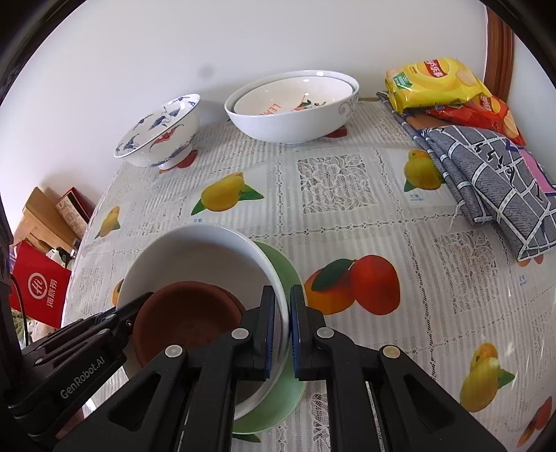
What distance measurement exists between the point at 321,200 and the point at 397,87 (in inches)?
9.43

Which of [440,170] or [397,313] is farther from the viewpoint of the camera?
[440,170]

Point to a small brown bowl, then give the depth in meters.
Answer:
(187, 319), 0.123 meters

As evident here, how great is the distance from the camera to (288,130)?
0.231 m

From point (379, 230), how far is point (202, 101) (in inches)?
16.10

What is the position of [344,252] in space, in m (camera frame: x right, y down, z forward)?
(0.055, 0.014, 0.183)

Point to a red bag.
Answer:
(38, 284)

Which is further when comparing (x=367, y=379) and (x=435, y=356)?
(x=435, y=356)

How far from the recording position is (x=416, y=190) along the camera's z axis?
0.201m

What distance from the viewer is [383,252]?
17.5cm

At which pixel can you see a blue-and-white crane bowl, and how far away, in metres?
(160, 136), 0.238 metres

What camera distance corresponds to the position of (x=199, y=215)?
24.1 centimetres

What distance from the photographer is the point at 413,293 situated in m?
0.150

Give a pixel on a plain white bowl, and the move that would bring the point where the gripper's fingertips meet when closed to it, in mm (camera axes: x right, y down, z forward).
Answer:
(195, 253), offset (-62, -25, 11)

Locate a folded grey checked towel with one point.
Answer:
[487, 184]

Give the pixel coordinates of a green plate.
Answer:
(281, 271)

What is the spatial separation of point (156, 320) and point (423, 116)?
1.417 feet

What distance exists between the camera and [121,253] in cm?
24.3

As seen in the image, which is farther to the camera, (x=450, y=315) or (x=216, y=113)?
(x=216, y=113)

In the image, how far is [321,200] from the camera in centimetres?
21.8

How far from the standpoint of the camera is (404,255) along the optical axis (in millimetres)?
169

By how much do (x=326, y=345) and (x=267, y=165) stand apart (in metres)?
0.229

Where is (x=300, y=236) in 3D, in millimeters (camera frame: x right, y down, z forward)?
(17, 0, 201)
